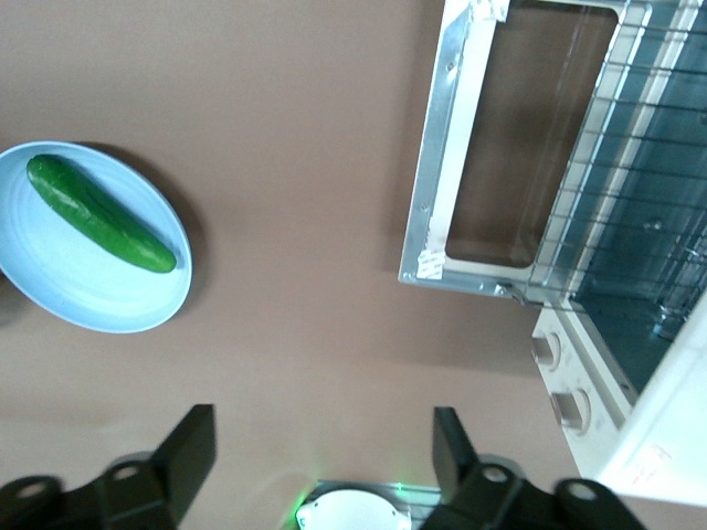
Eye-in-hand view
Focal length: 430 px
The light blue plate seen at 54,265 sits 0.485m from the camera.
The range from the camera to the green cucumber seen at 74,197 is 0.409m.
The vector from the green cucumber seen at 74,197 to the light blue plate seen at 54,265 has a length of 0.125m.
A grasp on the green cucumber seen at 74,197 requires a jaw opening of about 0.043m.
